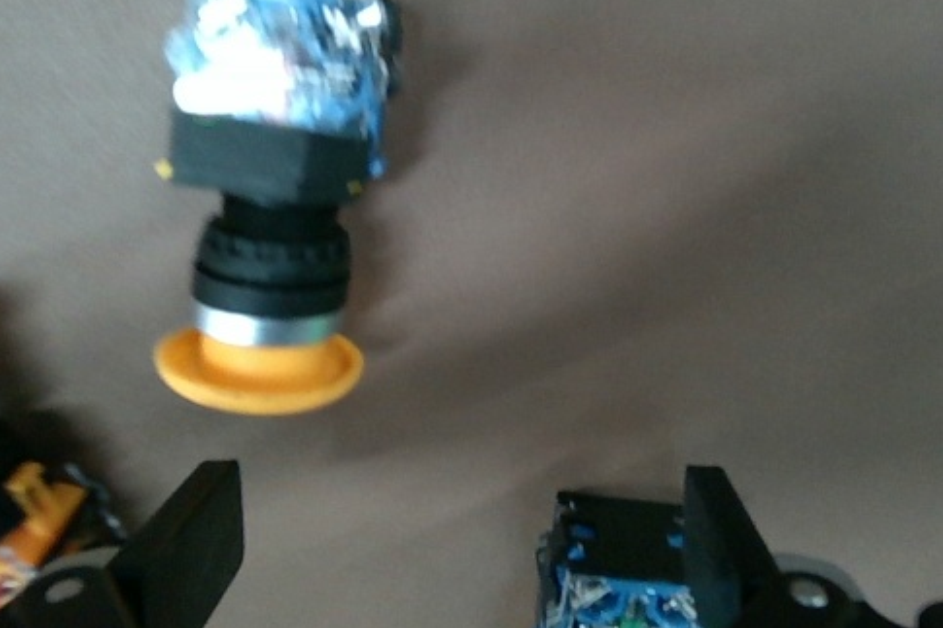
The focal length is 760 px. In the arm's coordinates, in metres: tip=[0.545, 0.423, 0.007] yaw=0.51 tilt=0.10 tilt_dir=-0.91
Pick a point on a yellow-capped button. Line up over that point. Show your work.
Yellow-capped button: pixel (273, 226)
Spot straight below the gripper: (471, 461)
Gap right in the image ≈ -0.033 m
Gap up in the image ≈ 0.062 m
Image right, in the arm's axes = (cos(yaw), sin(yaw)) = (cos(0.51), sin(0.51)) = (0.873, 0.488)
Image up, in the arm's axes = (-sin(yaw), cos(yaw)) = (-0.488, 0.873)
Move = gap right × image right + gap up × image up = -0.033 × (0.873, 0.488) + 0.062 × (-0.488, 0.873) = (-0.059, 0.038) m
New position = tip + move = (0.545, 0.423) + (-0.059, 0.038) = (0.486, 0.461) m
Distance to move = √((-0.059)² + 0.038²) = 0.070 m
Already lined up (within 0.02 m)? 0.070 ≥ 0.02, so no
